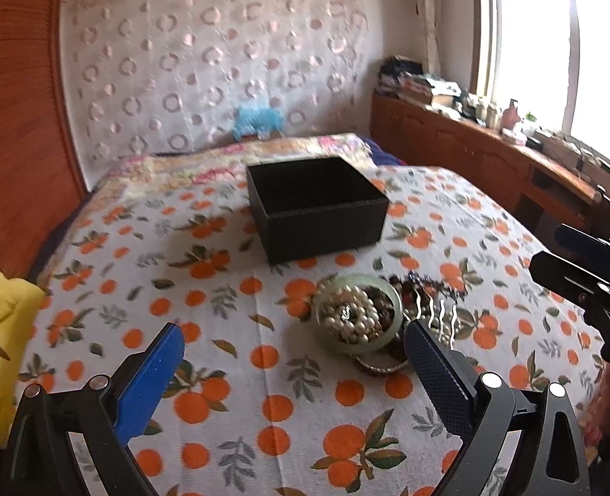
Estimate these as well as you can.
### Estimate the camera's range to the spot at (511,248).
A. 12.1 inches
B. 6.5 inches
A.

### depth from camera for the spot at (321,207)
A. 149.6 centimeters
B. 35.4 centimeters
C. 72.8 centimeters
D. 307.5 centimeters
B.

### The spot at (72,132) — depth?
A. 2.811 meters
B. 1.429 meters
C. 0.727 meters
B.

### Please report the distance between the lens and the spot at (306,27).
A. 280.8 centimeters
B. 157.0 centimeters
B.

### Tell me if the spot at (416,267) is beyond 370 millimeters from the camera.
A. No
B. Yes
A.

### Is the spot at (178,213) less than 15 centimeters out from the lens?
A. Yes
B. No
B.

